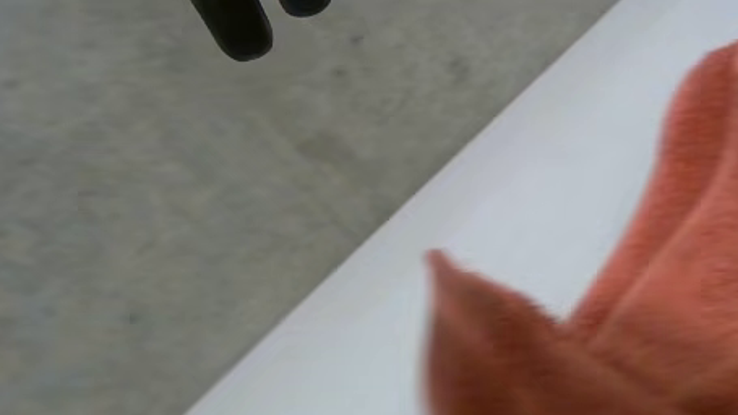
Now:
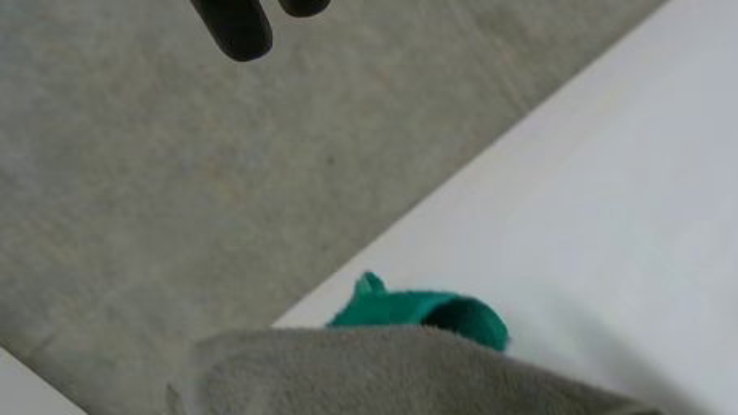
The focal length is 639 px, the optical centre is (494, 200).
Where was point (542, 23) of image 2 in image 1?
[370, 145]
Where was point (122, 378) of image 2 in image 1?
out of view
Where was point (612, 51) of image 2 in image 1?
[447, 167]
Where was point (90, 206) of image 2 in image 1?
out of view
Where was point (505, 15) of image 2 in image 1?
[329, 140]
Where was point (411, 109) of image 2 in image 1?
[229, 249]
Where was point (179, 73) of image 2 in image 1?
out of view
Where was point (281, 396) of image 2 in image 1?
out of view
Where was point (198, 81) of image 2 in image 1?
out of view
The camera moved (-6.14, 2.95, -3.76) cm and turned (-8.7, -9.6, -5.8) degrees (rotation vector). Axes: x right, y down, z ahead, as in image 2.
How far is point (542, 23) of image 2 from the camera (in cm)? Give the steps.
Same point in image 1: (370, 145)
Lens distortion: small
Without the rotation = (370, 145) rotated by (8.7, 9.6, 5.8) degrees = (488, 40)
Shift in x = 488 - 542 = -54 px
Pixels from centre = 488 - 494 = -6 px
Depth = (focal length * move right - pixels from centre * move ahead) / shift = (639 * (-6.14) - (-6) * (-3.76)) / (-54) = (-3923.46 - 22.56) / (-54) = -3946.02 / (-54) = 73.1 cm
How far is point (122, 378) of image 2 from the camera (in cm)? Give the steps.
Same point in image 1: out of view, so can't triangulate
Depth by eye ~ 66.5 cm
